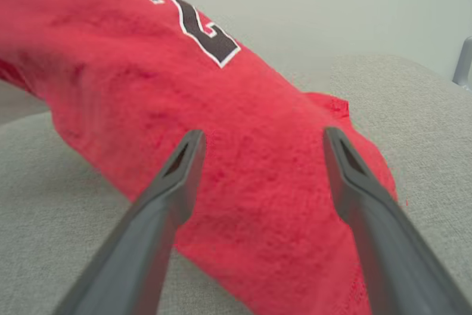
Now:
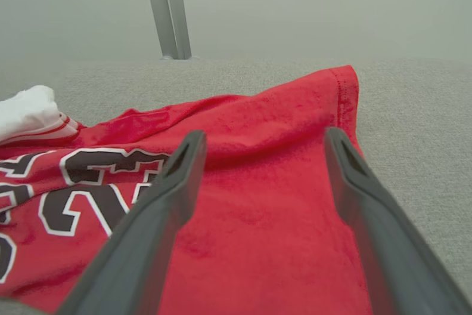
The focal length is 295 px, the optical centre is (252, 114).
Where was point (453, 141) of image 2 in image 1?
[365, 114]
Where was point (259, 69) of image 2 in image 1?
hidden
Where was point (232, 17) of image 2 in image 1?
hidden
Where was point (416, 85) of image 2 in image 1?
[341, 76]
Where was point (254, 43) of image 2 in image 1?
hidden
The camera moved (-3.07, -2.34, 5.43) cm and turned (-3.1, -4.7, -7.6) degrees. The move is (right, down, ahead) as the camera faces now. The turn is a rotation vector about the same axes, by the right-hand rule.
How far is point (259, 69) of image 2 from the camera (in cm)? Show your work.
In image 1: hidden, so can't triangulate
Estimated depth ~ 39.5 cm
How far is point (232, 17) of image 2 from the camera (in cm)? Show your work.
In image 1: hidden, so can't triangulate
Estimated depth ~ 69.9 cm
